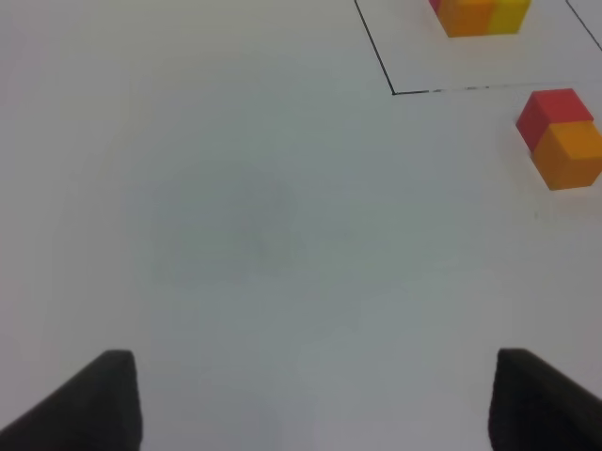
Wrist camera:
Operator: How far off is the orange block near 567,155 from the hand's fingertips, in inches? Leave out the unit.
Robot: 15.5
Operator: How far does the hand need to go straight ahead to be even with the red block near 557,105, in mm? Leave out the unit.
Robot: 385
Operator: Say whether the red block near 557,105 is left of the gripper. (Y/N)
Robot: N
